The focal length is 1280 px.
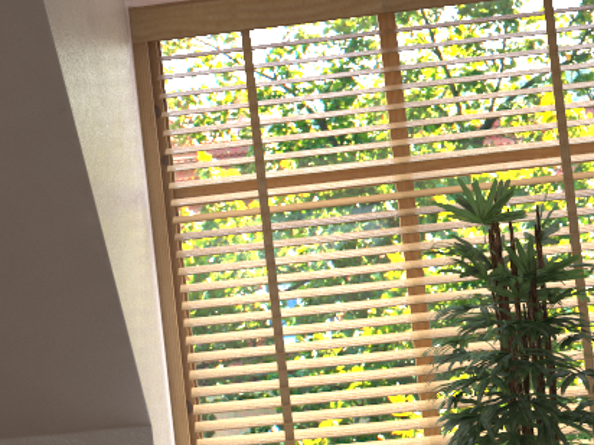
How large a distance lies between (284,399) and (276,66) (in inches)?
37.5

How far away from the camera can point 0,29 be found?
2.05m

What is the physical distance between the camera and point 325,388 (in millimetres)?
3688

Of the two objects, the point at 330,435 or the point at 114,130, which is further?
the point at 330,435

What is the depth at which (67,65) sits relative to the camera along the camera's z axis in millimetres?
2209

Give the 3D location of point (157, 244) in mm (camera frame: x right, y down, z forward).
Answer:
(-395, 61, 3611)

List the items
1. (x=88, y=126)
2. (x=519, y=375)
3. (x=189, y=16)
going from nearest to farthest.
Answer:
(x=88, y=126), (x=519, y=375), (x=189, y=16)

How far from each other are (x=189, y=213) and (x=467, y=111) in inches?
33.2

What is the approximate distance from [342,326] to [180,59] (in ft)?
2.94

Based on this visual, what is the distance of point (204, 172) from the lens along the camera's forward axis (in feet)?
12.1

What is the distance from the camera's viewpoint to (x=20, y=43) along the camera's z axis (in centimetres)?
208

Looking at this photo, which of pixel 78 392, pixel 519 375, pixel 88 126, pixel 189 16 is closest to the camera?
pixel 88 126

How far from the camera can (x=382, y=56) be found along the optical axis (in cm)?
370

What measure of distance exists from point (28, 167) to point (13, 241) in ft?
0.70

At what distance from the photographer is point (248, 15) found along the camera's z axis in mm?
3551

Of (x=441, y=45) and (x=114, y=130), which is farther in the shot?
(x=441, y=45)

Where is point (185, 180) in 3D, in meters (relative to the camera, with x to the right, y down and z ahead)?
(-0.32, -0.12, 3.69)

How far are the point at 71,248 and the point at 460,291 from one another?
1.44m

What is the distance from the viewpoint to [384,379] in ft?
12.1

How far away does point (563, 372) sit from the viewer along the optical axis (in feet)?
10.0

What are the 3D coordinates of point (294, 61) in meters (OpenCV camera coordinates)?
(-0.01, -0.45, 3.59)

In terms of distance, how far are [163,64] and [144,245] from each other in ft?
2.08
